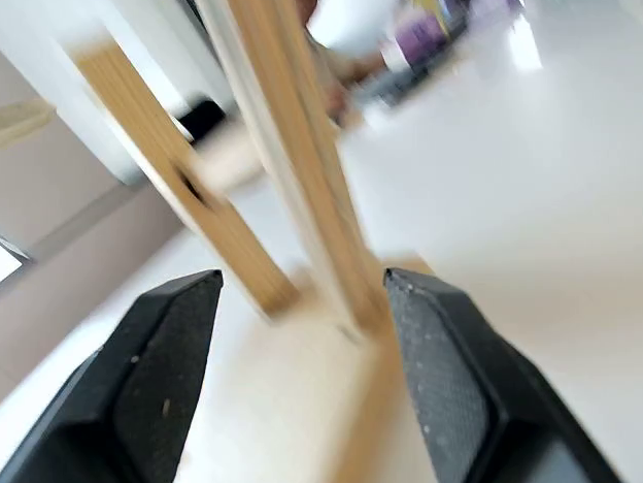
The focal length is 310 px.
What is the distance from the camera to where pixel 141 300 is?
0.07 m

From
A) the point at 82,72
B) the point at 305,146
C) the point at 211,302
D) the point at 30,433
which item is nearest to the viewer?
the point at 30,433

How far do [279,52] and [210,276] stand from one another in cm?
8.7

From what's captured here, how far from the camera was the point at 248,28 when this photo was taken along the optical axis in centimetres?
11.2

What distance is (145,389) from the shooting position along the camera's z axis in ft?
0.19

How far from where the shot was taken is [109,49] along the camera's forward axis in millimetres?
197

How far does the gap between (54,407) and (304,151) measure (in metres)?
0.11

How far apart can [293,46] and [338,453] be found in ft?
0.53

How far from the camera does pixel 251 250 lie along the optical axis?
24.0 centimetres

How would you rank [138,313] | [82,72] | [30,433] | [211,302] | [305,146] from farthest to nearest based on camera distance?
1. [82,72]
2. [305,146]
3. [211,302]
4. [138,313]
5. [30,433]

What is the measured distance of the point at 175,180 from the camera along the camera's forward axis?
0.704 feet

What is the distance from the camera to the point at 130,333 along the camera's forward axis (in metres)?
0.06

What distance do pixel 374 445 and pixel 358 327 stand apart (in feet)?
0.18

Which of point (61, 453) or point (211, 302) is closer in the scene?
point (61, 453)

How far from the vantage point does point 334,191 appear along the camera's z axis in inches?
5.82

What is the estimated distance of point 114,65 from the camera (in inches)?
7.82

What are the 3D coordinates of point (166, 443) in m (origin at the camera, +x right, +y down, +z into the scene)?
(-0.033, 0.043, 0.064)

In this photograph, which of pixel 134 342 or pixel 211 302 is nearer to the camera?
pixel 134 342

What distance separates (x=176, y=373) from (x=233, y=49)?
0.11 metres

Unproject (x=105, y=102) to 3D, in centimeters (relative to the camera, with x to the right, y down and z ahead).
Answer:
(-13.4, -8.6, 19.5)

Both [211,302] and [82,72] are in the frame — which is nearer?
[211,302]

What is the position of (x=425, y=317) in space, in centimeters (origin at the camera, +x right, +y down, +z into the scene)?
(2.4, 1.8, 7.3)

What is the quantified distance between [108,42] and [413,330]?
0.24m
